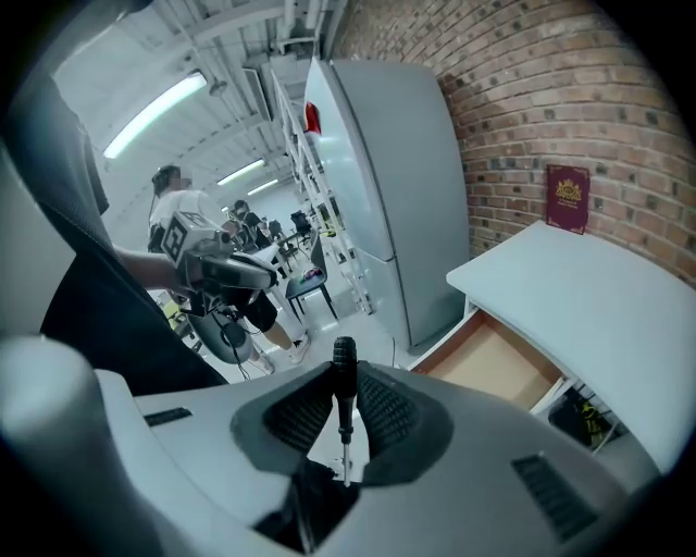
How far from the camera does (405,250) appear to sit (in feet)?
2.218

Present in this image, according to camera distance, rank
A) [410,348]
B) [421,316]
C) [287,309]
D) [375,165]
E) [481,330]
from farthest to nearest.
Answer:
[287,309] → [410,348] → [421,316] → [375,165] → [481,330]

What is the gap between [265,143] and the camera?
2.770m

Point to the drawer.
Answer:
[495, 366]

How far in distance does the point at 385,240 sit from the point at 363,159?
1.023 ft

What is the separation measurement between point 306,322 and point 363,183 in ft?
4.699

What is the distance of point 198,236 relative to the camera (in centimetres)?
19.6

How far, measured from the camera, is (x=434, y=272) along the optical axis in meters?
0.777

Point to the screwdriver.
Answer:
[344, 405]

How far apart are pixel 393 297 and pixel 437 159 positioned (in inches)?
26.25

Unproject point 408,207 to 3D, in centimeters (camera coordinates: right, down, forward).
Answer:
(24.1, -29.2, 60.4)

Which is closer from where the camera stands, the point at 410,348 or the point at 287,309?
the point at 410,348

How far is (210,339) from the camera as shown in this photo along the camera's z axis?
0.698 m

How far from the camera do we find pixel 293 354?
1165mm

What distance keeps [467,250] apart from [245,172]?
4.576 m

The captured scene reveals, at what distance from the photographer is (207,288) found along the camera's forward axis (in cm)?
22.0

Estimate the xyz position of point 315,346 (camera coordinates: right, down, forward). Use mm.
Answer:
(-267, 551, 1313)

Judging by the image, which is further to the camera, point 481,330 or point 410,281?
point 410,281

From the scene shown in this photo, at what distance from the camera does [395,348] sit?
1.051 metres
